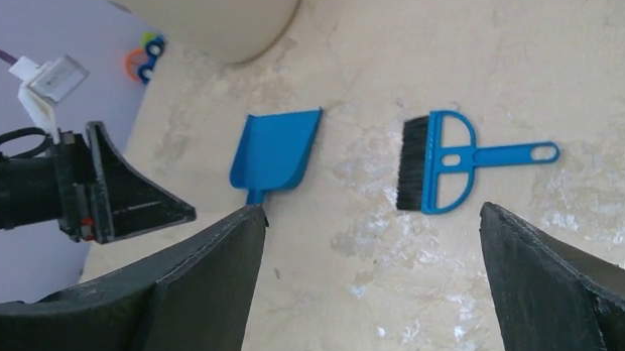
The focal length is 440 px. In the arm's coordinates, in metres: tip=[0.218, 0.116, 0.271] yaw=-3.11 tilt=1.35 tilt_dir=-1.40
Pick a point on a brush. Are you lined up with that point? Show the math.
Brush: at (436, 161)
Where the gripper would land if lowered straight down: (547, 326)
Offset right in the picture ≈ -0.073 m
Offset up in the picture ≈ 0.159 m
Picture right, in the arm's axes = (cos(yaw), sin(yaw)) = (cos(-3.11), sin(-3.11)) = (-1.000, -0.032)
Picture up, in the arm's axes = (-sin(yaw), cos(yaw)) = (0.032, -1.000)
Move = offset right × picture right + offset up × picture up = -0.073 × (-1.000, -0.032) + 0.159 × (0.032, -1.000) = (0.078, -0.157) m
New position = tip + move = (0.218, 0.116) + (0.078, -0.157) = (0.296, -0.041) m
Distance to move = √(0.078² + (-0.157)²) = 0.175 m
Lined up (within 0.02 m)? 0.175 ≥ 0.02, so no
